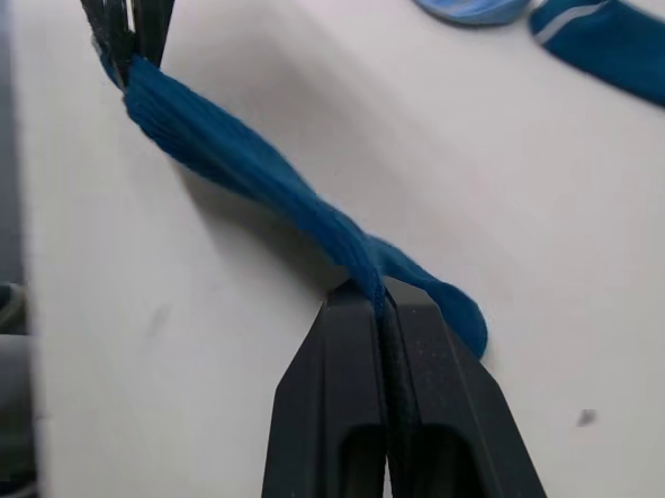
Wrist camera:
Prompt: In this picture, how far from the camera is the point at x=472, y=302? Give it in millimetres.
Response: Its depth is about 155 mm.

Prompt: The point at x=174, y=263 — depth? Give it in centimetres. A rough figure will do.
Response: About 17 cm.

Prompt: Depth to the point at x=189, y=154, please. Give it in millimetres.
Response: It's 159 mm away.

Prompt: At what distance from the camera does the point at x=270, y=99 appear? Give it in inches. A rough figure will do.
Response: The point at x=270, y=99 sits about 9 in away.

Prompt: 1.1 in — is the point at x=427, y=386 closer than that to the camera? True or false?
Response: False

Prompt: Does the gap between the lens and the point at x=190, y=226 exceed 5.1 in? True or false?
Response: True

